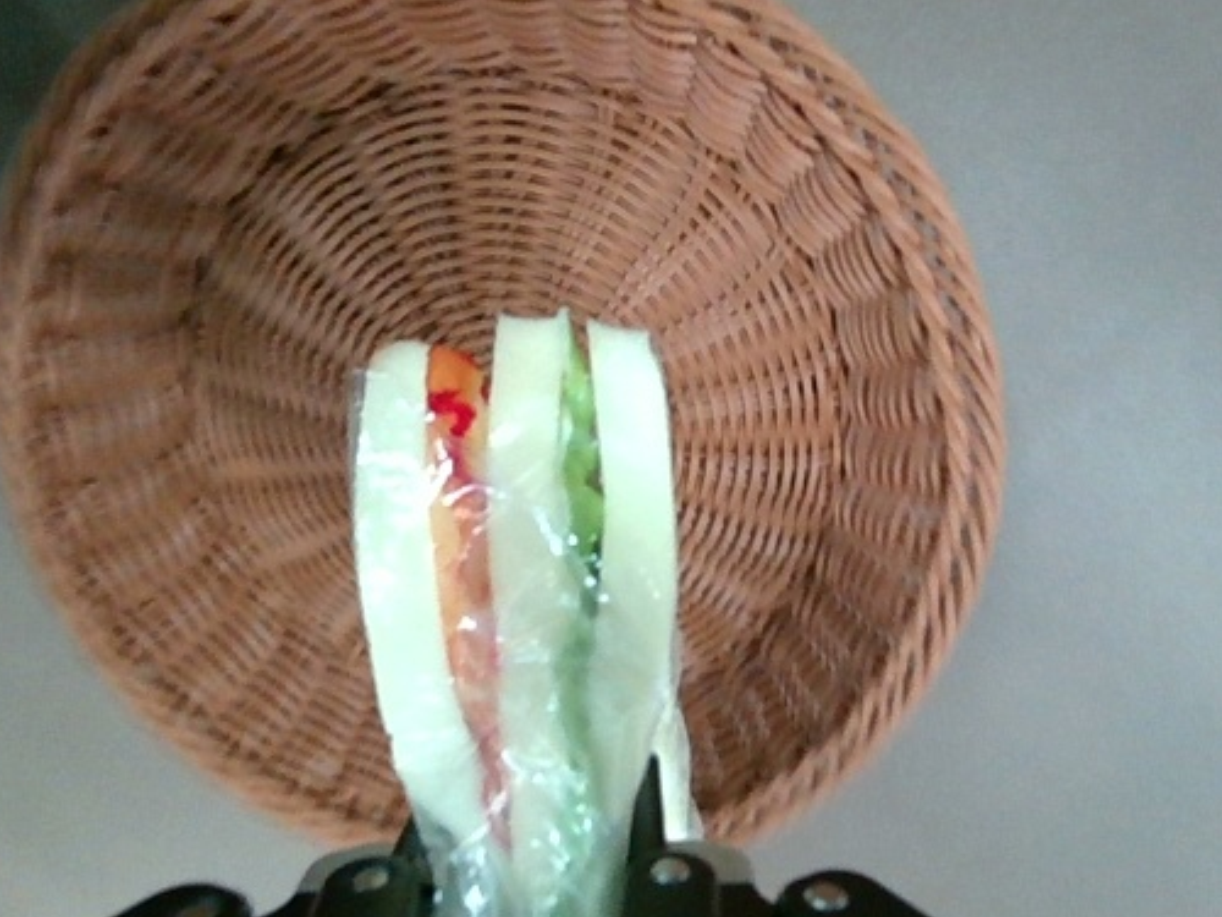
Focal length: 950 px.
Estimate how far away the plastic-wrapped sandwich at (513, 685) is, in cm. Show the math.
Physical size: about 4.0 cm
Opposite edges: (377, 695), (674, 674)
Size in pixels = sqrt((674 - 377)^2 + (695 - 674)^2) = 298 px
Depth = focal length * physical size / size in pixels = 950 * 4.0 / 298 = 12.8 cm
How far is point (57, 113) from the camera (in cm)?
24.1
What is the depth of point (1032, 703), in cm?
34.1
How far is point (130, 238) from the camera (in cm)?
27.2
